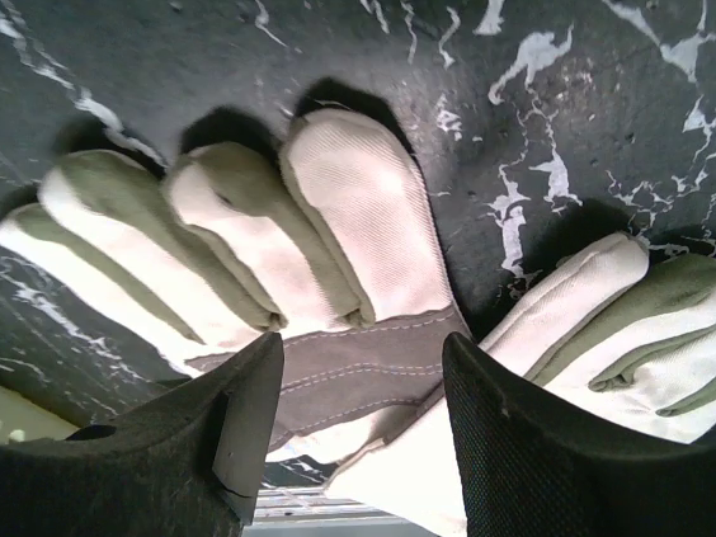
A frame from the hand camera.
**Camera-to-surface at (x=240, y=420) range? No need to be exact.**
Roughly 4 inches.

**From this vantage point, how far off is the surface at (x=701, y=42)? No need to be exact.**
About 4 inches.

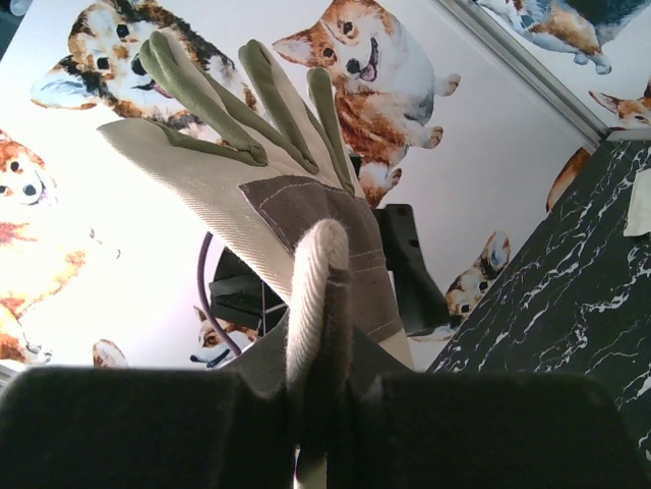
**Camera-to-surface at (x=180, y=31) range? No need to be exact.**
Roughly 26 inches.

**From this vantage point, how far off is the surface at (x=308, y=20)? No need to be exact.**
About 27 inches.

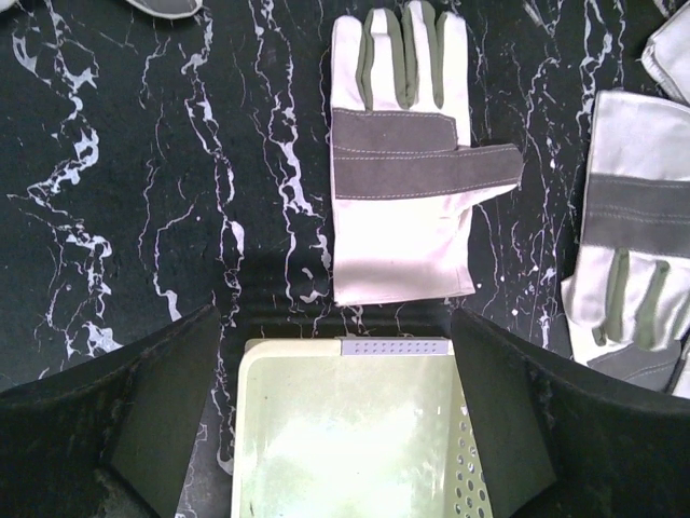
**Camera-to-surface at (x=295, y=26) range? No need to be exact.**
Roughly 14 inches.

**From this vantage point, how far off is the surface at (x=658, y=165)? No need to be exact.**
About 17 inches.

